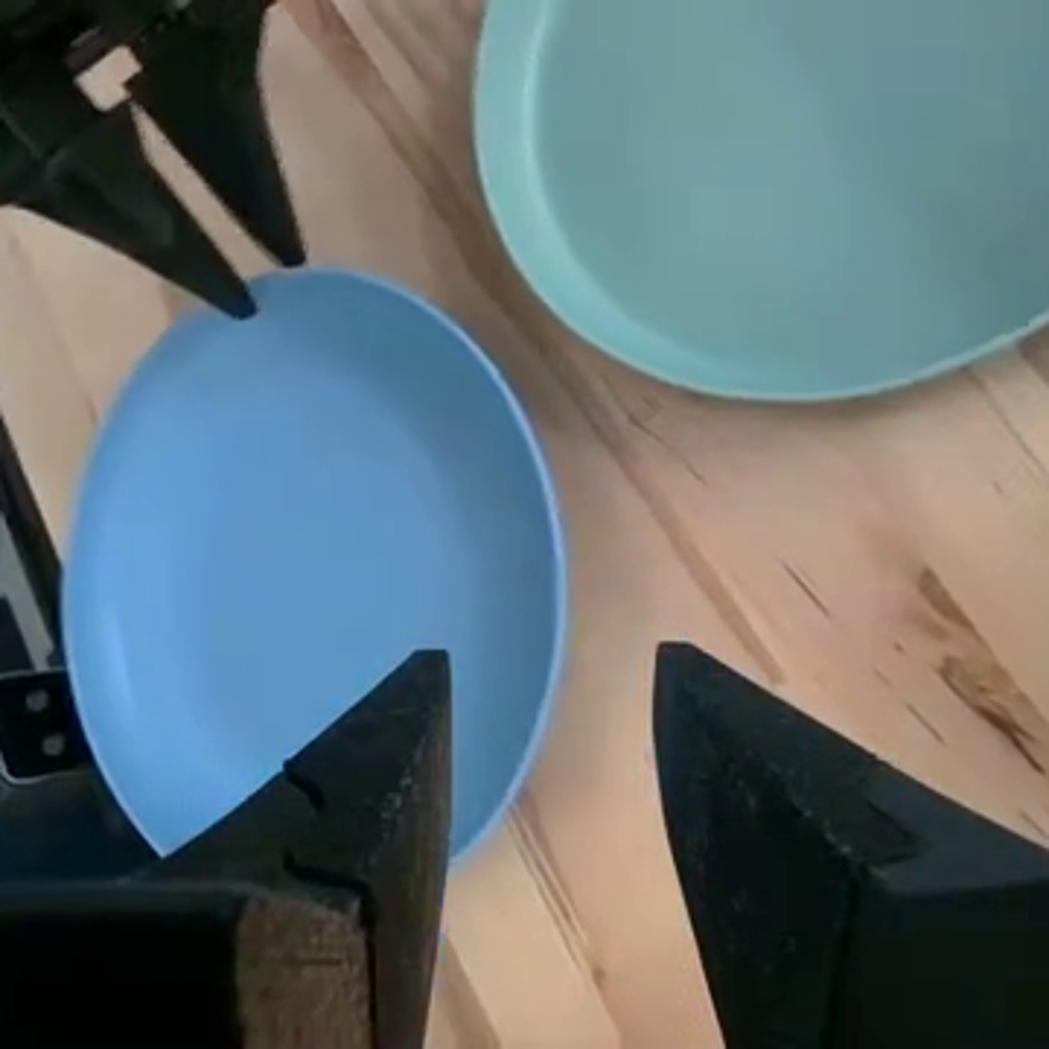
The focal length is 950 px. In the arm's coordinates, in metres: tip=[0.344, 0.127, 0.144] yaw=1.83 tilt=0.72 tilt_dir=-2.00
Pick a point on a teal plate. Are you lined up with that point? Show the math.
Teal plate: pixel (817, 187)
Spot straight below the gripper: (848, 637)
Gap right in the image ≈ -0.004 m
Gap up in the image ≈ 0.115 m
Image right, in the arm's axes = (cos(yaw), sin(yaw)) = (cos(1.83), sin(1.83)) = (-0.256, 0.967)
Image up, in the arm's axes = (-sin(yaw), cos(yaw)) = (-0.967, -0.256)
Move = gap right * image right + gap up * image up = -0.004 * (-0.256, 0.967) + 0.115 * (-0.967, -0.256) = (-0.110, -0.033) m
New position = tip + move = (0.344, 0.127) + (-0.110, -0.033) = (0.234, 0.094) m
Distance to move = sqrt((-0.110)^2 + (-0.033)^2) = 0.115 m
Lined up (within 0.02 m)? 0.115 >= 0.02, so no
